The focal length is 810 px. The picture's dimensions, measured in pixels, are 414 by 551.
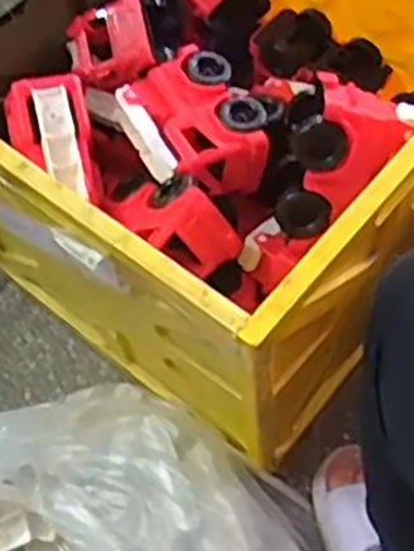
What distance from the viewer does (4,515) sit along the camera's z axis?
815 millimetres

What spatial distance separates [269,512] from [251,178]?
12.86 inches

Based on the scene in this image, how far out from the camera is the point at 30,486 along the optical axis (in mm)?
815

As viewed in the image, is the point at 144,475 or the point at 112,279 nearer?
the point at 112,279

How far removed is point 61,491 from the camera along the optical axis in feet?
2.585

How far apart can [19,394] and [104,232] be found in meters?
0.378

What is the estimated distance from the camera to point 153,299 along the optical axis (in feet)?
2.269

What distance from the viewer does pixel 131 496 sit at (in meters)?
0.759

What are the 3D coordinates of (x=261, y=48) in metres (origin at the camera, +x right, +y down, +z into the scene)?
(0.063, -0.261, 0.920)

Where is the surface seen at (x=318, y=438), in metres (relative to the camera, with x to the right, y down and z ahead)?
(0.123, 0.179, 0.915)

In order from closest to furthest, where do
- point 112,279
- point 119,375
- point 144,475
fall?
point 112,279, point 144,475, point 119,375

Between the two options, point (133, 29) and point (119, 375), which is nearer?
point (133, 29)

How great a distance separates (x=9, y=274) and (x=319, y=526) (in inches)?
18.46

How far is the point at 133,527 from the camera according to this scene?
747mm

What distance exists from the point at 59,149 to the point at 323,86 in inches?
9.93

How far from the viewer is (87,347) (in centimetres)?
97.7

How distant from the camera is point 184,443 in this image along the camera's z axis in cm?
79.1

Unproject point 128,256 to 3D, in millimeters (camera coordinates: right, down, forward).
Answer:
(-61, -15, 632)

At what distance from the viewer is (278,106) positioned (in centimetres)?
80.7

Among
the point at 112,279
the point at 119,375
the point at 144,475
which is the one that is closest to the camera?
the point at 112,279

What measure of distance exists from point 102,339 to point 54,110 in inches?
11.31

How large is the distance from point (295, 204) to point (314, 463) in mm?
322
